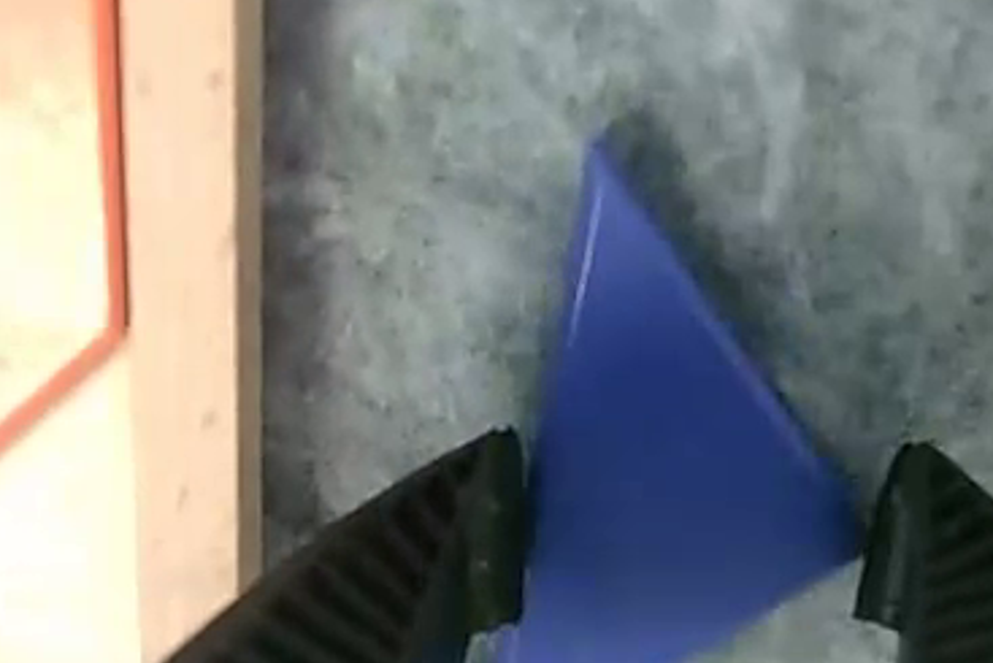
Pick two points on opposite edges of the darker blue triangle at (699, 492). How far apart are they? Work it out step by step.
Actual size ≈ 3.2 cm
Opposite edges: (532, 459), (859, 524)
Apparent size = √((859 − 532)² + (524 − 459)²) = 333 px
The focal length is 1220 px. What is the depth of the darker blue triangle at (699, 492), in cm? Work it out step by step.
Distance from the camera = focal length × actual size ÷ apparent size = 1220 × 3.2 ÷ 333 = 11.7 cm
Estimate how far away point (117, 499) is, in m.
0.122
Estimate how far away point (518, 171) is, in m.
0.116
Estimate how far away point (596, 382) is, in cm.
11.2
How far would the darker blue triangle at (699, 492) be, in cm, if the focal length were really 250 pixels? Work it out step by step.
Distance from the camera = focal length × actual size ÷ apparent size = 250 × 3.2 ÷ 333 = 2.4 cm
